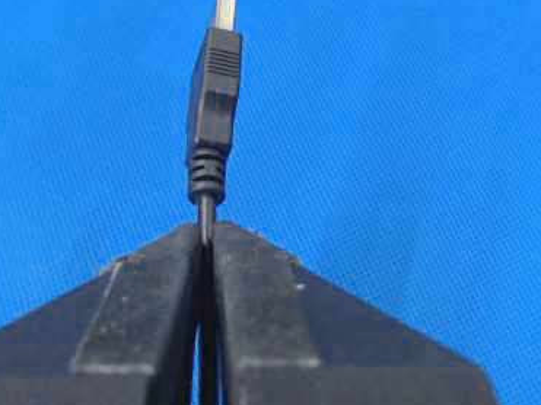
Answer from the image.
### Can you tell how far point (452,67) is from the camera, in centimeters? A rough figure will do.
26 cm

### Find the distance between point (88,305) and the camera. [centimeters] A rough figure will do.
11 cm

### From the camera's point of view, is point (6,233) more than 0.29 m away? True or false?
False

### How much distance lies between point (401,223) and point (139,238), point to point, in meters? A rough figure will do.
0.06 m

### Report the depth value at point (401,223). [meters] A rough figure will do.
0.24 m

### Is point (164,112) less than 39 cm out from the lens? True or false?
True

